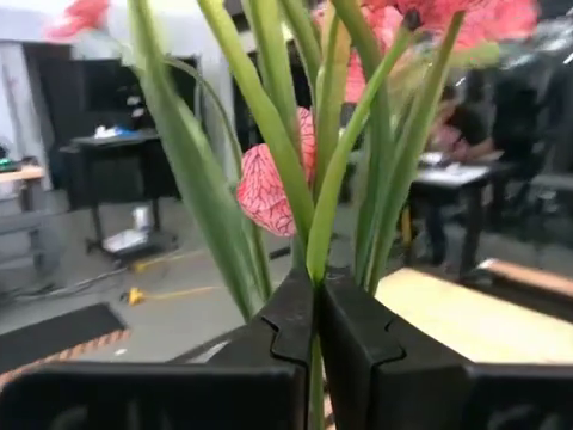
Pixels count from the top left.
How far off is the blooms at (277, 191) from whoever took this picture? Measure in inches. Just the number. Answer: 4.7
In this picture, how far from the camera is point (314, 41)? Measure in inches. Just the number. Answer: 4.5
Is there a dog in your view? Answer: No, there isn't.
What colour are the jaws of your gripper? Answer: Black
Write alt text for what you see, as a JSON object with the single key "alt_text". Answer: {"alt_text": "A robot gripper's jaws close around the green stem of a bunch of pinkish-red flowers, with a blurry workspace and a seated person in the background."}
